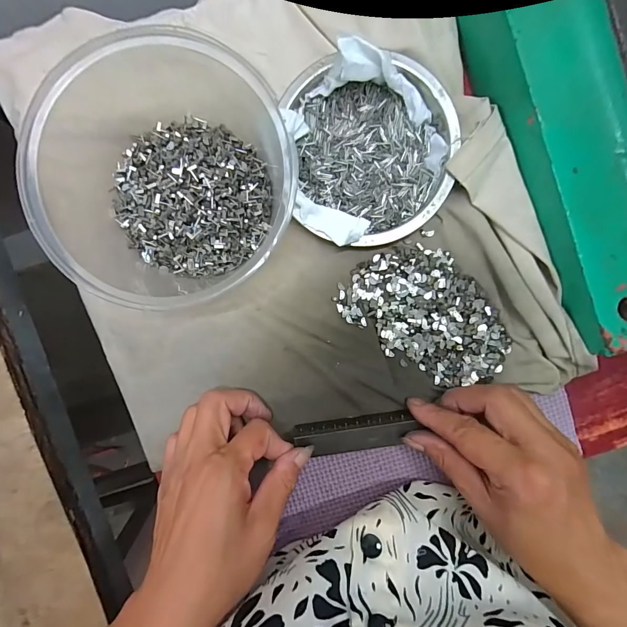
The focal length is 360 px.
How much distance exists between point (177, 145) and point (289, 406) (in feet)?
0.633

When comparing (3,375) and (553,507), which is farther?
(3,375)

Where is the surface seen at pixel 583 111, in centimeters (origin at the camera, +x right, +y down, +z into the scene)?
(15.5, -11.6, 20.8)

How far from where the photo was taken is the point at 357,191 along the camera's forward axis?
0.251 m

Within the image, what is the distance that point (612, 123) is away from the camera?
0.205 metres

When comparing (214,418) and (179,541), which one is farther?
(214,418)

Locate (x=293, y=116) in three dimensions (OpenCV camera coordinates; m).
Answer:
(-0.013, -0.125, 0.230)

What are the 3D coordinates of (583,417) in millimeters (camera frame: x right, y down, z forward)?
(208, 81, 279)

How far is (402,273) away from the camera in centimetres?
25.6

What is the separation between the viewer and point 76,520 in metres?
0.244

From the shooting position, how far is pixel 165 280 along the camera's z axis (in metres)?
0.255

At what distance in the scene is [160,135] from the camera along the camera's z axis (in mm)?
236

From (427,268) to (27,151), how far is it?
24.2 cm

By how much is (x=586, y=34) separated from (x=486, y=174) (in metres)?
0.083

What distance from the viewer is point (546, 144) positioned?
21.3 centimetres

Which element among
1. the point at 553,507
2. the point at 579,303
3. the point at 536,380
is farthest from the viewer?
the point at 536,380

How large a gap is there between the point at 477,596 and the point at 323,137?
0.300 m

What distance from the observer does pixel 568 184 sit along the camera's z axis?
0.700 feet

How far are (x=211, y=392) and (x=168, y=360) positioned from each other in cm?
4.7

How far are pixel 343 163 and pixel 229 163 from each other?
0.078 metres

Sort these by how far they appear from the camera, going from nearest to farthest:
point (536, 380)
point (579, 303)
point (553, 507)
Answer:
point (553, 507), point (579, 303), point (536, 380)

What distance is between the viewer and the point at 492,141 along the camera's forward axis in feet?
0.754

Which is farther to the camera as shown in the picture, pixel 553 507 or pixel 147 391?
pixel 147 391
